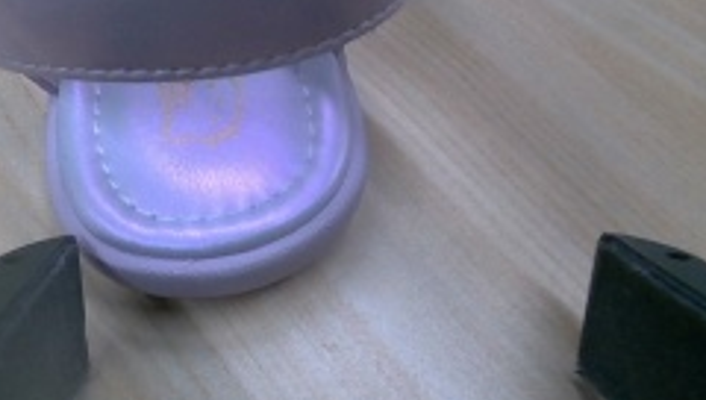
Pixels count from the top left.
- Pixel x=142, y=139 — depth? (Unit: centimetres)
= 10.3
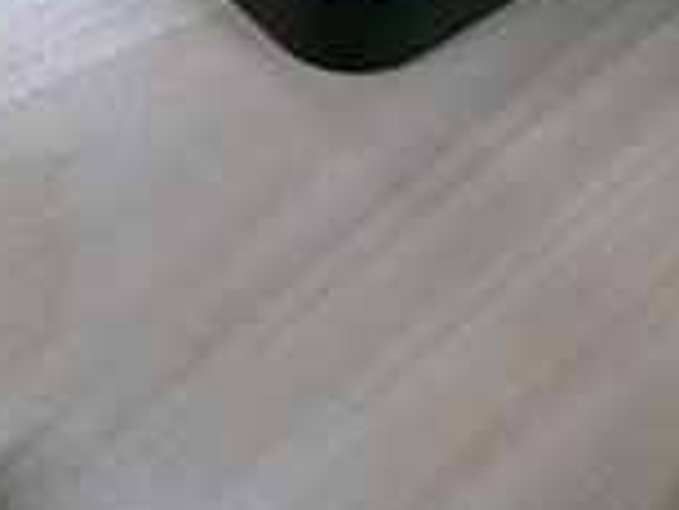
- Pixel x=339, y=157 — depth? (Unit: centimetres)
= 12.2
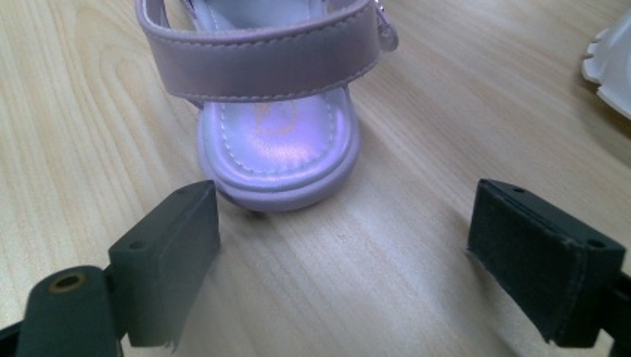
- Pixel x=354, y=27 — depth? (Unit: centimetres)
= 6.8
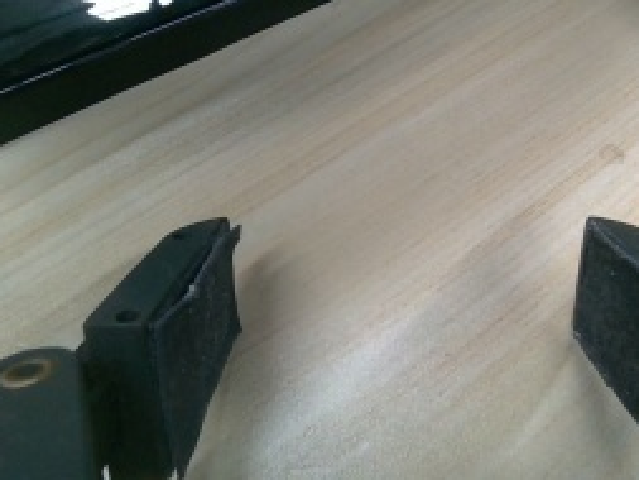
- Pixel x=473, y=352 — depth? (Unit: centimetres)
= 10.7
